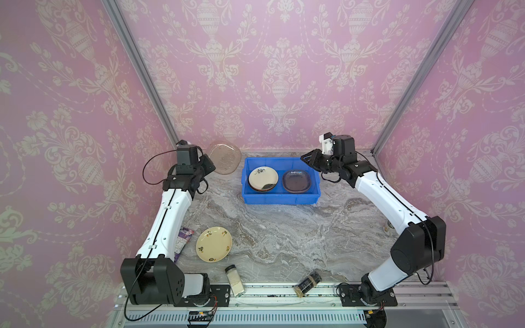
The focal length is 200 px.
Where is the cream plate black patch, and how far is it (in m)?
(263, 178), 1.064 m
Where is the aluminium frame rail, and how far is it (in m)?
(255, 294), 0.769 m
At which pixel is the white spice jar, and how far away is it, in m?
(237, 286), 0.748 m
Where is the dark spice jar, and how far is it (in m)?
(314, 278), 0.764 m
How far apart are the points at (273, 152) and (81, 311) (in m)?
1.018
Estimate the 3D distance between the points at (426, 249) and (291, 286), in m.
0.499
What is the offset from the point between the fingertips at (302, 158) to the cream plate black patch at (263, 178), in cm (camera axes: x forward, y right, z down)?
23.1, -16.7, 9.0
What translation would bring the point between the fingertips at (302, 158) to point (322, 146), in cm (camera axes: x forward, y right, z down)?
-7.6, 6.0, -4.1
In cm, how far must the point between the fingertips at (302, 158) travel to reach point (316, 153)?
11.2
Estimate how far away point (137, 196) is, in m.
0.877
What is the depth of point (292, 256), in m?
0.853
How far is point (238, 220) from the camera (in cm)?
95.2
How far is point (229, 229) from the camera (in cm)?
92.6
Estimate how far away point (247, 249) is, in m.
0.868
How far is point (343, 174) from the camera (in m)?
0.623
